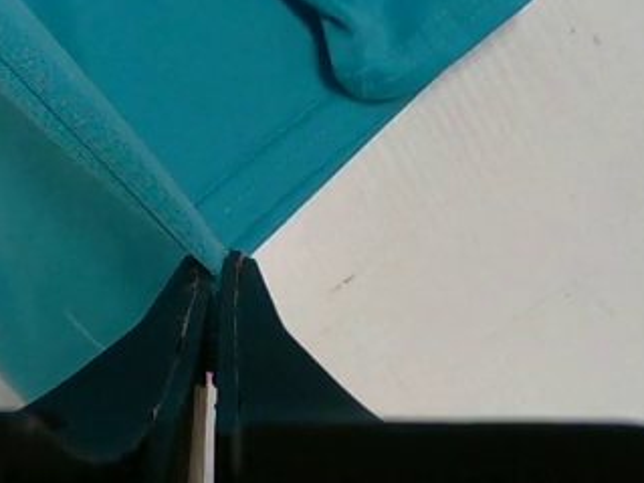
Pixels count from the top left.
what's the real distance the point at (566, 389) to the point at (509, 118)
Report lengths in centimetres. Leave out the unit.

9.9

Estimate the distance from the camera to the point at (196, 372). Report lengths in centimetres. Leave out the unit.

9.3

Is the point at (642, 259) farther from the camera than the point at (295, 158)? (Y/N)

Y

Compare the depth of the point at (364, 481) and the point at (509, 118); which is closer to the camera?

point at (364, 481)

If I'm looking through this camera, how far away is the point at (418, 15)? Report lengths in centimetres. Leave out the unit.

26.6

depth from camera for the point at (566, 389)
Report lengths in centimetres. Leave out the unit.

29.4

